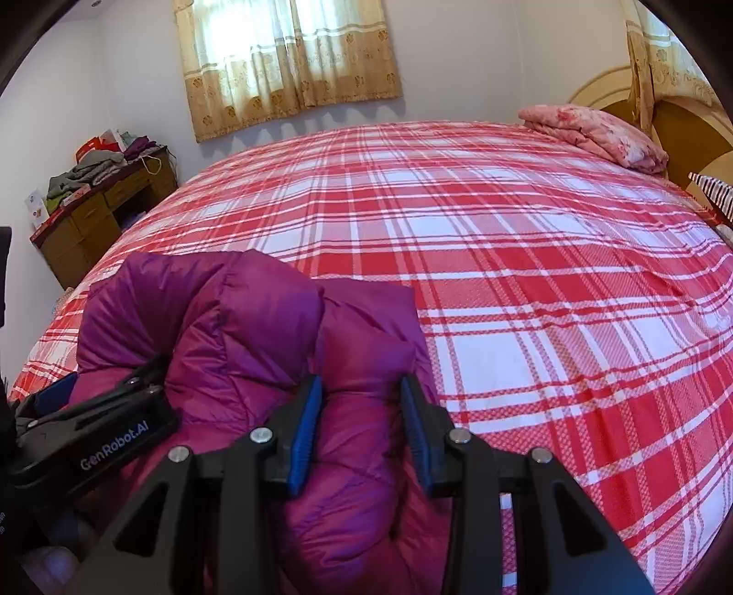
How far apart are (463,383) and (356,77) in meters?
2.027

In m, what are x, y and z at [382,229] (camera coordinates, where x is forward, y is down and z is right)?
(0.284, -0.087, 0.027)

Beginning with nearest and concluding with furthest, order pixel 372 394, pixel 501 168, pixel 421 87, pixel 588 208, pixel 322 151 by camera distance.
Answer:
pixel 372 394 → pixel 588 208 → pixel 501 168 → pixel 322 151 → pixel 421 87

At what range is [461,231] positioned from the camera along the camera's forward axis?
10.30 inches

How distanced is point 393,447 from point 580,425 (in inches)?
4.37

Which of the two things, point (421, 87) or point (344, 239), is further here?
point (421, 87)

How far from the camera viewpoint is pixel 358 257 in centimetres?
25.2

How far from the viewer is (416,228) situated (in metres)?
0.277

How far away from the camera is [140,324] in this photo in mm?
126

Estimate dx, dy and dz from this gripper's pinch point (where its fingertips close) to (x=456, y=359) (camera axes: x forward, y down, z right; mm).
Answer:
(32, -8, 59)

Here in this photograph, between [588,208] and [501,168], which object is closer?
[588,208]

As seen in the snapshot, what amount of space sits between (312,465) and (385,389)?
41 mm

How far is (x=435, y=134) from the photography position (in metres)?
0.688

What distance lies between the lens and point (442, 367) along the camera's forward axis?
0.520ft

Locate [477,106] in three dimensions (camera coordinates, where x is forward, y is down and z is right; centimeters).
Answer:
(149.2, -149.7, 86.9)

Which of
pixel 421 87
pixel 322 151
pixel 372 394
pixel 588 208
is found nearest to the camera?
pixel 372 394

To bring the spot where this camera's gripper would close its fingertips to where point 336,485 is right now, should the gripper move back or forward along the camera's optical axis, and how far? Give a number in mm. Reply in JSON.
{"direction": "back", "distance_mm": 54}

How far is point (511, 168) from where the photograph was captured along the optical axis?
15.69 inches

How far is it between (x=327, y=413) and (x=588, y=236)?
32.2 centimetres

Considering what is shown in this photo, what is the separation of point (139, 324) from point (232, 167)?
0.823 meters

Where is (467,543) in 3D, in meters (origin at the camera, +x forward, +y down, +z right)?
(0.037, 0.044, 0.021)

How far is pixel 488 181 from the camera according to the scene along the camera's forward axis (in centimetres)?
35.4

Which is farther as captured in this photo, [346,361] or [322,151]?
[322,151]

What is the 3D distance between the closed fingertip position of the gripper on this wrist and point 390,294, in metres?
0.048

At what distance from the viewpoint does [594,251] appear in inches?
8.16

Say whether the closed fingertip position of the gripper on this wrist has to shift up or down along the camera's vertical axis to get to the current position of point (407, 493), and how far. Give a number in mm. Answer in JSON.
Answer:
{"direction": "down", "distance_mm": 28}

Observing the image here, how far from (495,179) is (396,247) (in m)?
0.246
